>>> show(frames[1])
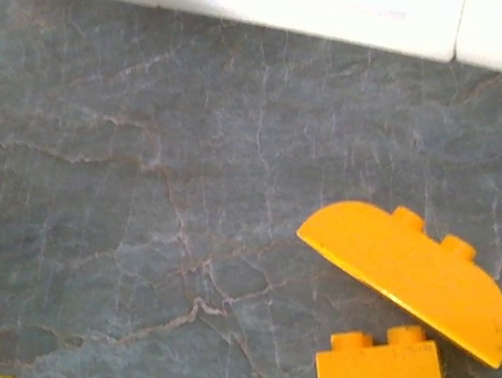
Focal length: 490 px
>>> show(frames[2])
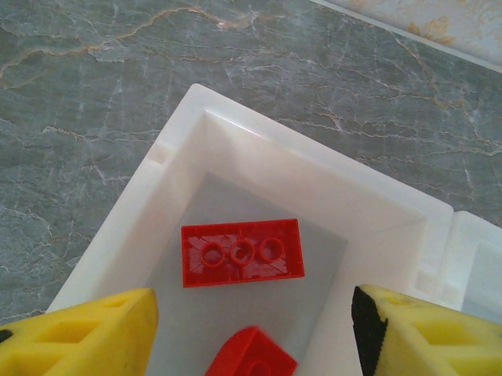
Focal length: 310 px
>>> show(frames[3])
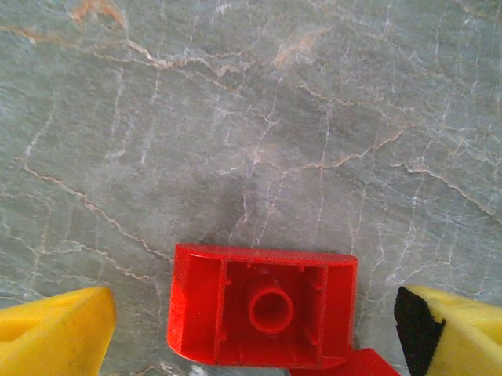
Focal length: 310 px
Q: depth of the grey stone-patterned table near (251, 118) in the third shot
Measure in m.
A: ~0.115 m.
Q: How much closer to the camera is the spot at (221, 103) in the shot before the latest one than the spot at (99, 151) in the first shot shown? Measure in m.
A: 0.101 m.
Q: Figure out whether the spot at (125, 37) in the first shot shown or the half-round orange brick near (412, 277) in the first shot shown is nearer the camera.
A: The half-round orange brick near (412, 277) in the first shot shown.
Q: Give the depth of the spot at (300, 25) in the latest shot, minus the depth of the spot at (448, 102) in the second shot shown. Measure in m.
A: -0.118 m.
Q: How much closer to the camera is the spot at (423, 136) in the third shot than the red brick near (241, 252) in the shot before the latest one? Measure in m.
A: 0.042 m.
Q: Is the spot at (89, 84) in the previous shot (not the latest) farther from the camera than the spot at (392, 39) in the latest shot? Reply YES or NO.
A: YES.
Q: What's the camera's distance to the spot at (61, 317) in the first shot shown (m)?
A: ~0.206 m.
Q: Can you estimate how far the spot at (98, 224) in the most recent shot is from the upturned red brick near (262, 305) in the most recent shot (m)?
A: ~0.064 m.
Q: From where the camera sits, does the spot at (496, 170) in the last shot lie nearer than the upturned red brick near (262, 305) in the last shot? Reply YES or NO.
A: NO.
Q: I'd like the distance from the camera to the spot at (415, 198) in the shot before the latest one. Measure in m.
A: ~0.124 m.
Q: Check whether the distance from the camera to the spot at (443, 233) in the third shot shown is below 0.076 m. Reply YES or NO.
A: NO.
